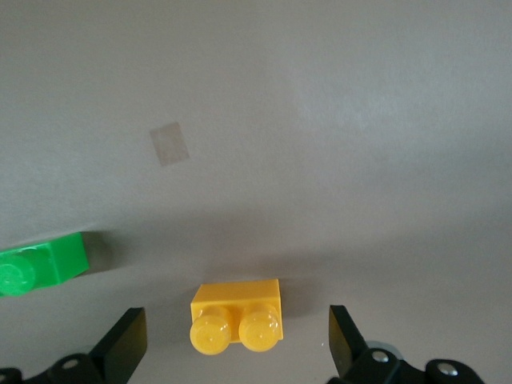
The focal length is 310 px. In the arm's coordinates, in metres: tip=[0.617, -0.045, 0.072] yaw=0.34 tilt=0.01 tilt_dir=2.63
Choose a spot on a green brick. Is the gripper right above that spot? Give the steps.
Green brick: pixel (42, 264)
Going straight down, the gripper lands at: (246, 266)
Offset right in the image ~ -0.132 m
Offset up in the image ~ 0.016 m
Image right, in the arm's axes = (cos(yaw), sin(yaw)) = (cos(0.34), sin(0.34)) = (0.943, 0.333)
Image up, in the arm's axes = (-sin(yaw), cos(yaw)) = (-0.333, 0.943)
Move = offset right * image right + offset up * image up = -0.132 * (0.943, 0.333) + 0.016 * (-0.333, 0.943) = (-0.130, -0.029) m
New position = tip + move = (0.617, -0.045) + (-0.130, -0.029) = (0.487, -0.074) m
Length of the move = sqrt((-0.130)**2 + (-0.029)**2) = 0.133 m
Lined up (within 0.02 m)? 0.133 >= 0.02, so no
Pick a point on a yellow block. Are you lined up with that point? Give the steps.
Yellow block: pixel (237, 318)
Going straight down, the gripper lands at: (246, 266)
Offset right in the image ~ -0.005 m
Offset up in the image ~ -0.027 m
Image right, in the arm's axes = (cos(yaw), sin(yaw)) = (cos(0.34), sin(0.34)) = (0.943, 0.333)
Image up, in the arm's axes = (-sin(yaw), cos(yaw)) = (-0.333, 0.943)
Move = offset right * image right + offset up * image up = -0.005 * (0.943, 0.333) + (-0.027) * (-0.333, 0.943) = (0.004, -0.027) m
New position = tip + move = (0.617, -0.045) + (0.004, -0.027) = (0.621, -0.072) m
Length of the move = sqrt(0.004**2 + (-0.027)**2) = 0.027 m
Lined up (within 0.02 m)? 0.027 >= 0.02, so no
